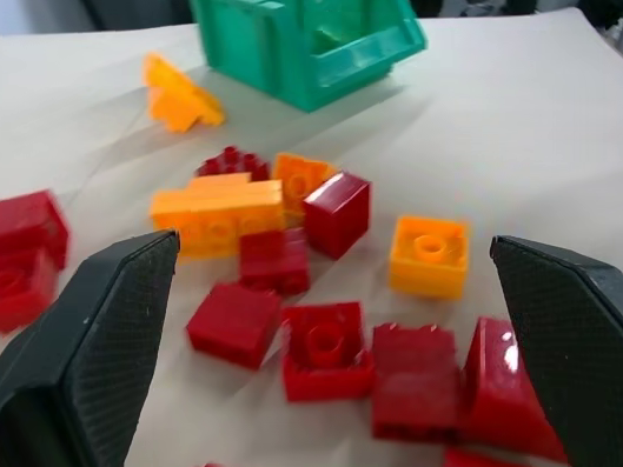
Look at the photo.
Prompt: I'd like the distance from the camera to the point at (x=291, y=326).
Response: 0.189 metres.

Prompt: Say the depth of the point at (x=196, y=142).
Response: 0.359 metres.

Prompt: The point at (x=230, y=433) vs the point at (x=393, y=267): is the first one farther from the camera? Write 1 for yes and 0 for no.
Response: 0

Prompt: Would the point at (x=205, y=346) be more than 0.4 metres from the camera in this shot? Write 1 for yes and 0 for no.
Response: 0

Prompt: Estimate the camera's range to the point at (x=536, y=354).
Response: 0.088 metres.

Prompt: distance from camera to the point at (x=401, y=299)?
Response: 0.221 metres.

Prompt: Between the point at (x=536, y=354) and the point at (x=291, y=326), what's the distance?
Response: 0.114 metres.

